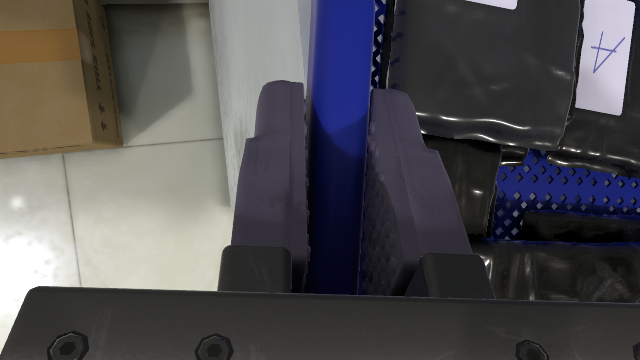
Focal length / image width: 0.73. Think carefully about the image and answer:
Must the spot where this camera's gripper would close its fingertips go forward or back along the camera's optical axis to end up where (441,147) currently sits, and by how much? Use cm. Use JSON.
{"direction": "forward", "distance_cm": 5.8}

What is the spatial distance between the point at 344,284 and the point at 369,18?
0.206 feet

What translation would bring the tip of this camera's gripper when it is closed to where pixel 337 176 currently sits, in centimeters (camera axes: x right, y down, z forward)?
(0.2, 1.0, -2.1)

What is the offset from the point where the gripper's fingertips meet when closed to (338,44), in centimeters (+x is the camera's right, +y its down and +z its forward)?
(0.2, -2.0, -2.2)

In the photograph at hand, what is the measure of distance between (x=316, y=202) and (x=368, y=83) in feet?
0.101

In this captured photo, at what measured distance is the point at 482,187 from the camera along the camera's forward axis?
19.5 centimetres

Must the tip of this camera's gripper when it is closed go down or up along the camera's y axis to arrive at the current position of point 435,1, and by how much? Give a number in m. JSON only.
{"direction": "up", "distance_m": 0.053}

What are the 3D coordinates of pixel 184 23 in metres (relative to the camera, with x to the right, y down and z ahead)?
(-0.310, -0.358, 1.084)

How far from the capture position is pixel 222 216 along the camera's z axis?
1128 mm

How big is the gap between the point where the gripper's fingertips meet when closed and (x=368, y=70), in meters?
0.026

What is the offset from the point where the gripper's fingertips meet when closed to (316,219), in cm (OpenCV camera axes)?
(-0.3, 2.0, -2.0)

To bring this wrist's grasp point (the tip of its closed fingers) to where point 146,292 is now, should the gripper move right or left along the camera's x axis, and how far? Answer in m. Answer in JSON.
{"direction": "left", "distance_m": 0.026}

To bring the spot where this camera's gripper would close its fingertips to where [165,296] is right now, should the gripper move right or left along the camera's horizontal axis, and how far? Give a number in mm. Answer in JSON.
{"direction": "left", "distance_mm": 23}

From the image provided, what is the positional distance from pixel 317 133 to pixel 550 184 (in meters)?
0.167

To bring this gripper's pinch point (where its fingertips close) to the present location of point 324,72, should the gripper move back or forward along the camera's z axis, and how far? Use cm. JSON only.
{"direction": "back", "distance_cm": 2.1}

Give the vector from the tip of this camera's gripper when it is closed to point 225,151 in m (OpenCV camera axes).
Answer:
(-0.221, -0.055, 0.965)

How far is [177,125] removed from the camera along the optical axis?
3.580ft

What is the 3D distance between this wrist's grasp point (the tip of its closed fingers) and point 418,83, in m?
0.055

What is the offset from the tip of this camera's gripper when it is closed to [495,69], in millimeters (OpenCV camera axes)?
(63, -30, 45)

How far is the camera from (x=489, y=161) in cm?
19.5
